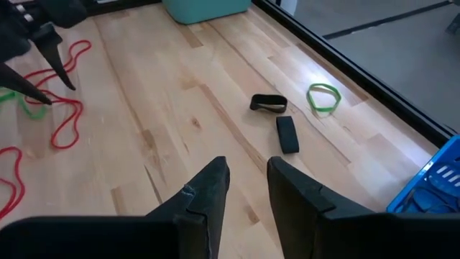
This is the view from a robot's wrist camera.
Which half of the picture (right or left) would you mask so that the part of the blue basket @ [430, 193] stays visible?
left
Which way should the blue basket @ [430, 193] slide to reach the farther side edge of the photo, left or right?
left
